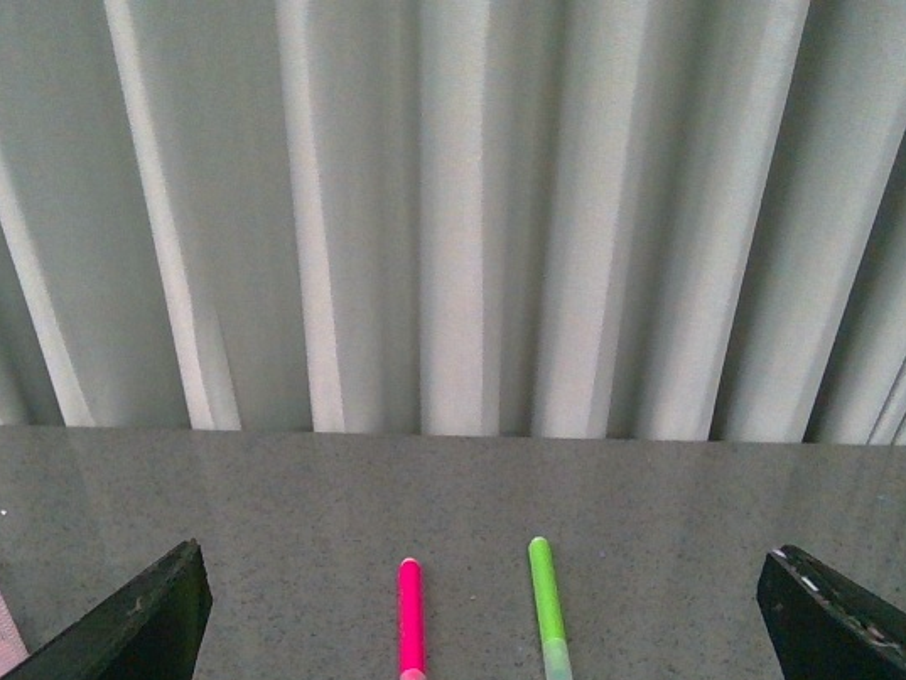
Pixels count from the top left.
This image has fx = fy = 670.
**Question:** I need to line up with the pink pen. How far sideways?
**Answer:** 1.3 centimetres to the left

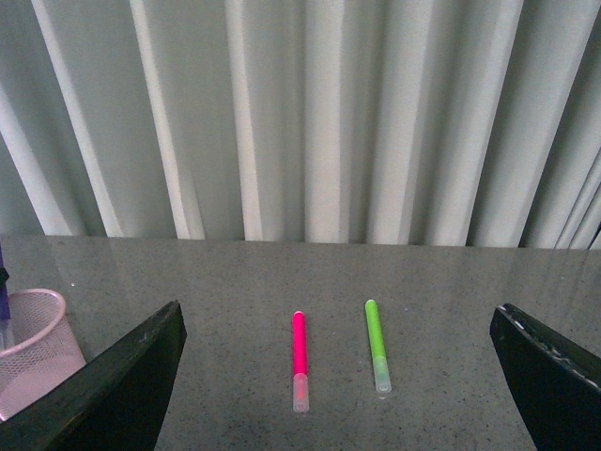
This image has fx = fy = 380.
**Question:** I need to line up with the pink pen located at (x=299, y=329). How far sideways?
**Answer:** 1.1 centimetres to the left

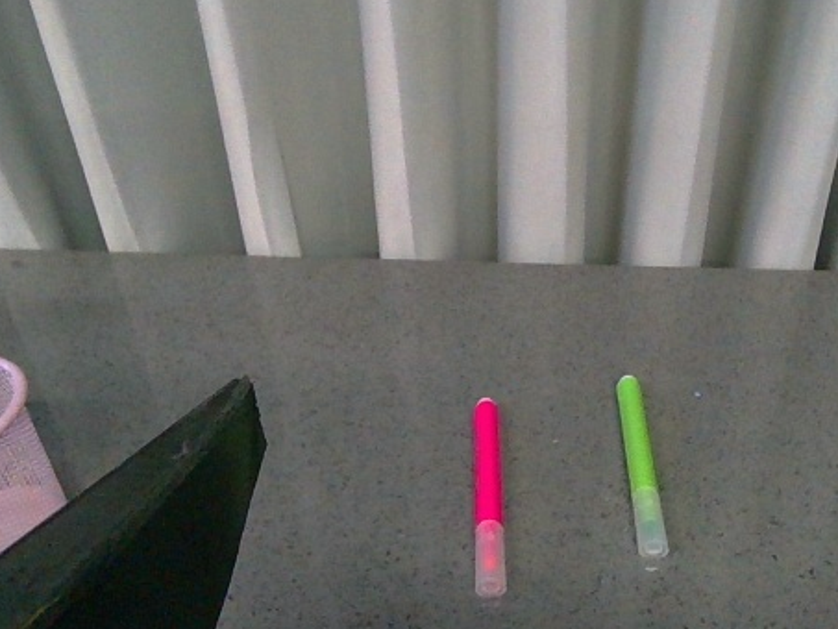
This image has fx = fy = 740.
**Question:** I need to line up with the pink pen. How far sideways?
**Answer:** 1.1 centimetres to the left

